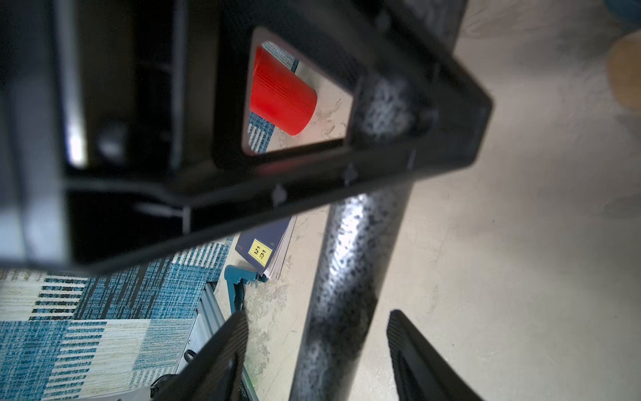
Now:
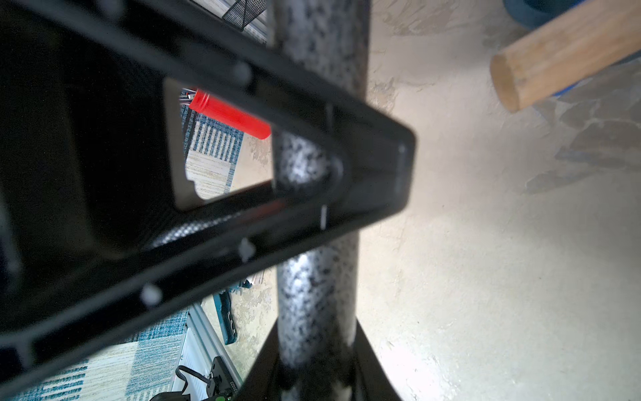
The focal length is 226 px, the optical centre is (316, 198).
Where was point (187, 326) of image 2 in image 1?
[198, 311]
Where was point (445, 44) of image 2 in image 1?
[508, 48]
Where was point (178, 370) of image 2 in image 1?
[186, 353]
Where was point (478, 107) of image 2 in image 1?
[545, 116]
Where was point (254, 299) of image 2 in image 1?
[269, 295]
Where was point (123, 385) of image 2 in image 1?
[132, 360]
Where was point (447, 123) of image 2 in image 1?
[505, 132]
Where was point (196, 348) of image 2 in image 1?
[204, 334]
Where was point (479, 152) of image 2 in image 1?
[543, 166]
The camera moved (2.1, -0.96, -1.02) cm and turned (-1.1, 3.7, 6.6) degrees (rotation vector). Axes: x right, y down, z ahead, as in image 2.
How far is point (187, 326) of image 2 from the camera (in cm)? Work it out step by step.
Same point in image 1: (198, 311)
Lens distortion: small, but non-square pixels can throw off triangulation
Estimated depth ~ 62.3 cm
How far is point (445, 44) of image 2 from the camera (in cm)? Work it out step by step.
Same point in image 1: (508, 48)
Lens distortion: small, but non-square pixels can throw off triangulation
Estimated depth ~ 24.9 cm
